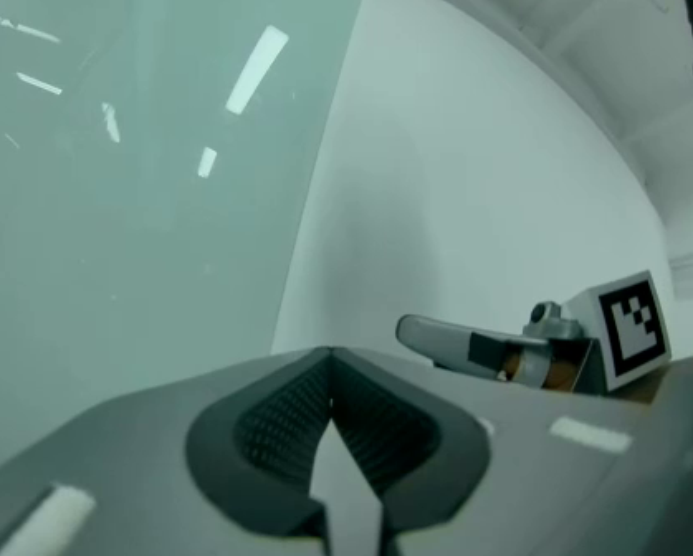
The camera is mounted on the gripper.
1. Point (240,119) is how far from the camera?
I'd say 374 millimetres.
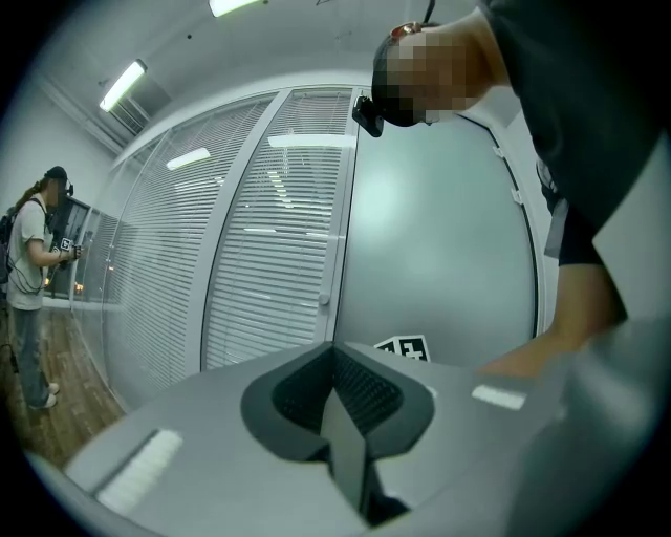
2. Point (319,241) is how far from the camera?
I'd say 455 millimetres.
